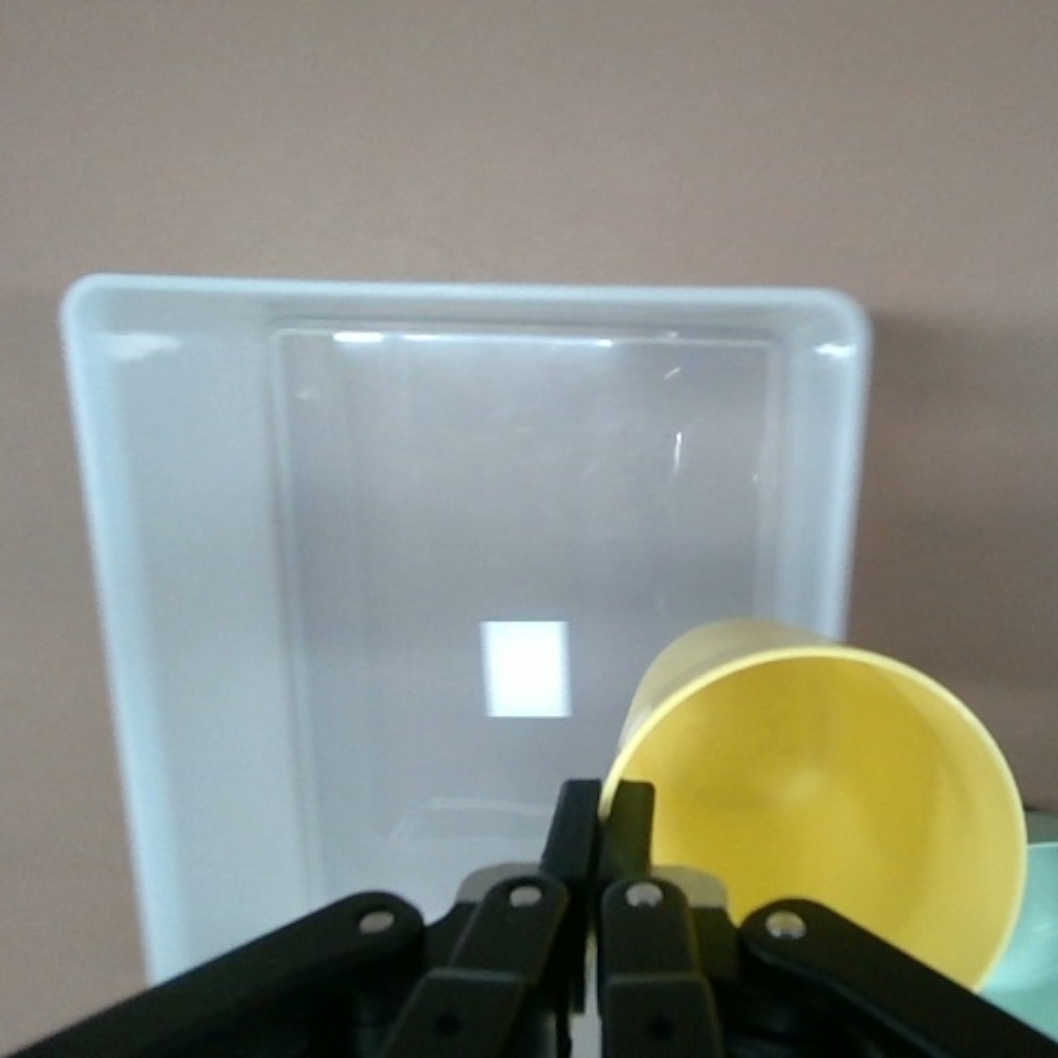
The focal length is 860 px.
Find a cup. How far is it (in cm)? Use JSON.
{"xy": [829, 803], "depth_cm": 22.3}
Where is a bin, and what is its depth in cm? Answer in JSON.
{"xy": [192, 662], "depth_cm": 32.0}
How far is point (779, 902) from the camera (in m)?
0.114
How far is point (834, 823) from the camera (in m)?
0.218
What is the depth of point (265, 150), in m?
0.337
